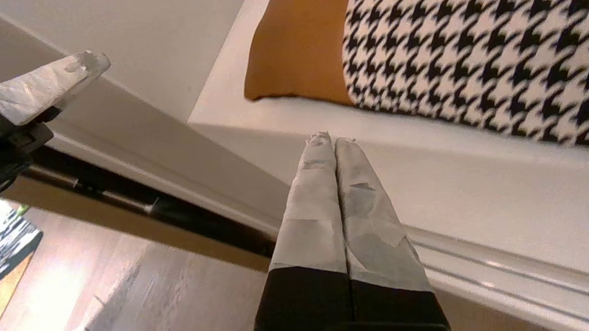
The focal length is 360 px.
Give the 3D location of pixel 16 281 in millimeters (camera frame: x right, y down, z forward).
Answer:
(-1685, 703, 2176)

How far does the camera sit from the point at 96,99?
0.548 metres

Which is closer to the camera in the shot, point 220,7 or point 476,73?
point 476,73

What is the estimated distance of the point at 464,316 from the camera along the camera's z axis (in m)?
0.738

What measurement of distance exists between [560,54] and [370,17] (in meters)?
0.141

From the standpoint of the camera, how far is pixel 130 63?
1.824 feet

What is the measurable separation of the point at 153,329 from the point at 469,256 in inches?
44.50

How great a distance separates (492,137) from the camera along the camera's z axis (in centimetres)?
31.1

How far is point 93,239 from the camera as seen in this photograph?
73.92 inches

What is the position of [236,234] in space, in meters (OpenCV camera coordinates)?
(-0.158, 0.189, 0.986)

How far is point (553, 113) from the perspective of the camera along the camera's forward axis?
22.8cm

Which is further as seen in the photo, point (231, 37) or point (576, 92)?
point (231, 37)

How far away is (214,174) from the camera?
0.720 meters

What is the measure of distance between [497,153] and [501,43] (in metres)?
0.104

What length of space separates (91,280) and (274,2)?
5.720ft

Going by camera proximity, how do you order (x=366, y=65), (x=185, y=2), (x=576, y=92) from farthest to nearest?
(x=185, y=2) → (x=366, y=65) → (x=576, y=92)

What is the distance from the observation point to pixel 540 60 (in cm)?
22.5

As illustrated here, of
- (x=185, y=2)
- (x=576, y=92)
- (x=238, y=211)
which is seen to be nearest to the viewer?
(x=576, y=92)

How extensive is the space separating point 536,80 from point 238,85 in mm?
443

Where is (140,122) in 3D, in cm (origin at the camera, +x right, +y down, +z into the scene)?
(-25.5, -7.1, 60.0)

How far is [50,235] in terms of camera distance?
87.35 inches

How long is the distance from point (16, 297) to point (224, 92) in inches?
91.00

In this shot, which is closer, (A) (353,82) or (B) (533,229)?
(A) (353,82)
